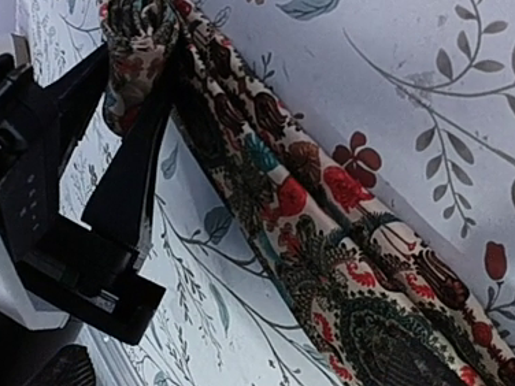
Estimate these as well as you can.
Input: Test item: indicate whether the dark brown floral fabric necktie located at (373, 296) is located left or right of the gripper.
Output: right
